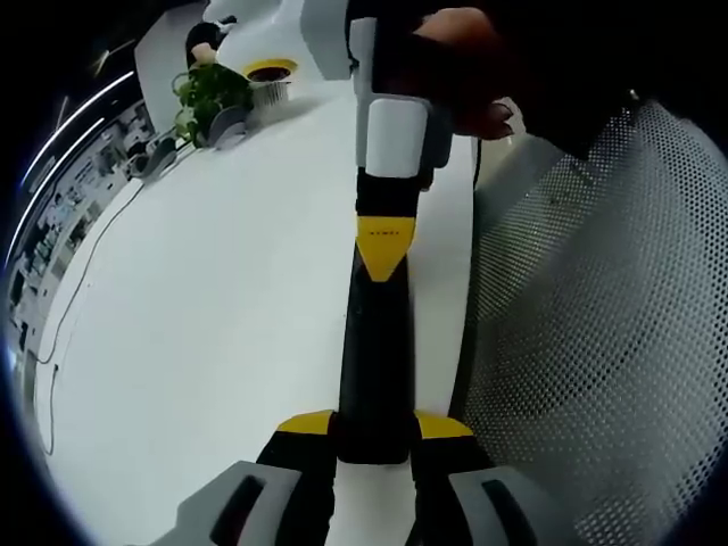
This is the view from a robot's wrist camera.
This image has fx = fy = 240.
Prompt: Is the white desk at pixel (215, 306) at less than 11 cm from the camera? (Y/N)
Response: N

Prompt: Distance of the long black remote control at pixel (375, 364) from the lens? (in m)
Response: 0.119 m

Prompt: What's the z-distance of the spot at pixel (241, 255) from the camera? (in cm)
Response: 19.0 cm

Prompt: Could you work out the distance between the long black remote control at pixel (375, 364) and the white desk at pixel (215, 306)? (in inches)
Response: 5.5 in

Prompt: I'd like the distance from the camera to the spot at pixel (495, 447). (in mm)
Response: 105 mm

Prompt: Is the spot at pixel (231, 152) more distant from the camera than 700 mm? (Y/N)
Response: N

